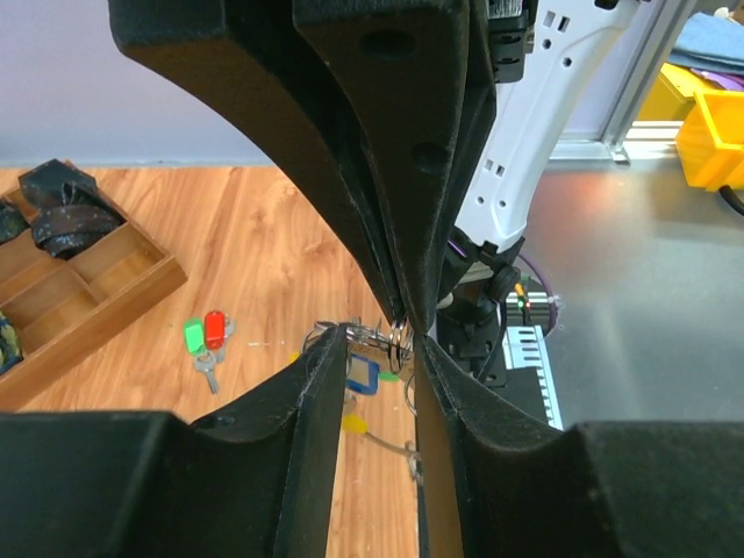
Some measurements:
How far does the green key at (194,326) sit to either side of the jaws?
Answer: left by 215 millimeters
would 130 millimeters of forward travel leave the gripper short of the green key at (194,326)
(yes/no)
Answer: yes
